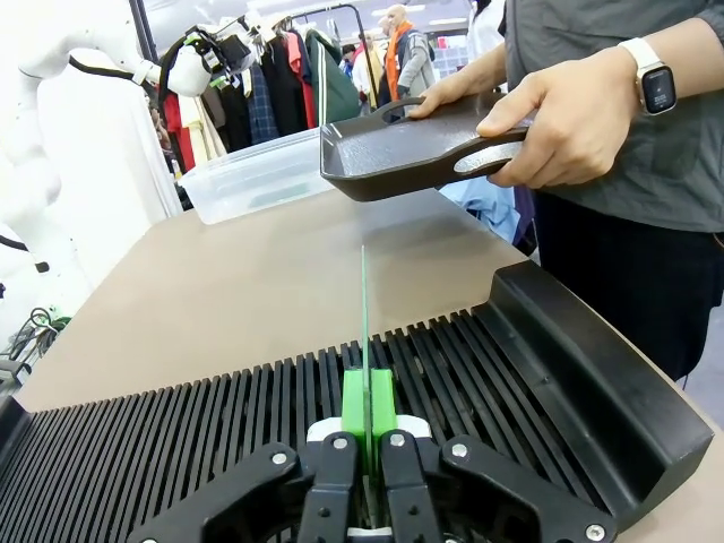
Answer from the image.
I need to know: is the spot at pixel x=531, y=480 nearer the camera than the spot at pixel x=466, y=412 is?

yep

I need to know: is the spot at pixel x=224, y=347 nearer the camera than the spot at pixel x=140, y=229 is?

yep

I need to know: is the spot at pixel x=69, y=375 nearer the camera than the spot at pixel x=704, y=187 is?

nope

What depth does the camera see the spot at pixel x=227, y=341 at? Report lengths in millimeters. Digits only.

349

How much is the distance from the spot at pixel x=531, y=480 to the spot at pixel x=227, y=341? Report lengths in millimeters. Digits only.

305

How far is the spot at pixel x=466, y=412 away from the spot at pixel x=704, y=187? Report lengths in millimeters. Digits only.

325

